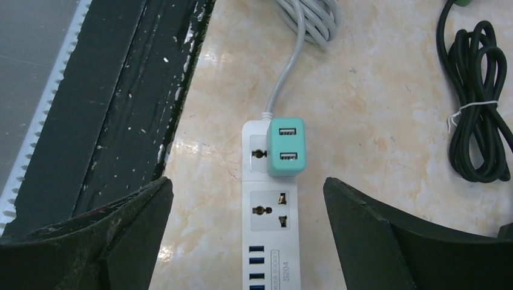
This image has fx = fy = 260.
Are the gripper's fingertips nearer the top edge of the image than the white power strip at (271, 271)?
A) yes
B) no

A

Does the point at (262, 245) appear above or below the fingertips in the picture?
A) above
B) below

B

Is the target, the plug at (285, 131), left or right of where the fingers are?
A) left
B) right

B

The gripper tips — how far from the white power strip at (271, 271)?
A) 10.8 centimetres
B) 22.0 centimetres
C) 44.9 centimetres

A

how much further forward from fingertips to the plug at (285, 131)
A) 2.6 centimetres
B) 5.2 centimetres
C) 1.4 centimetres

B

